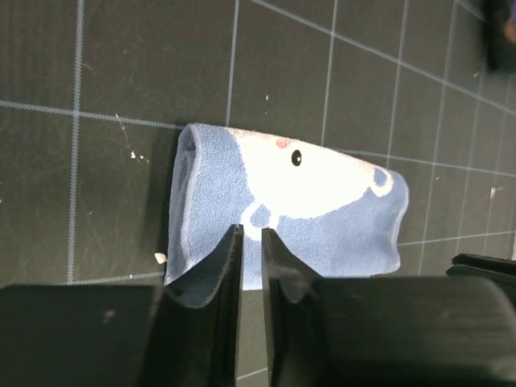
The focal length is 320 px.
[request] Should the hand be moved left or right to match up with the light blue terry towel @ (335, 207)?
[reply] right
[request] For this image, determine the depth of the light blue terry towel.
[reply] 30.0 centimeters
